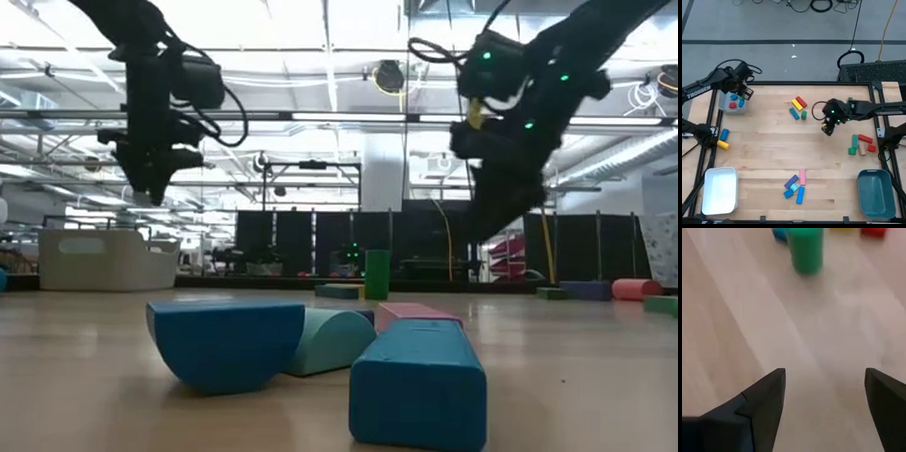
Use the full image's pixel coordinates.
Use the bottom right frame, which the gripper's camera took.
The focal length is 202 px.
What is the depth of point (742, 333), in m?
0.191
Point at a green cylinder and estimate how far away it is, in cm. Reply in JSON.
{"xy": [805, 248], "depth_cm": 15.5}
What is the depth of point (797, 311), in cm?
19.1
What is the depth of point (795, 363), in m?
0.182
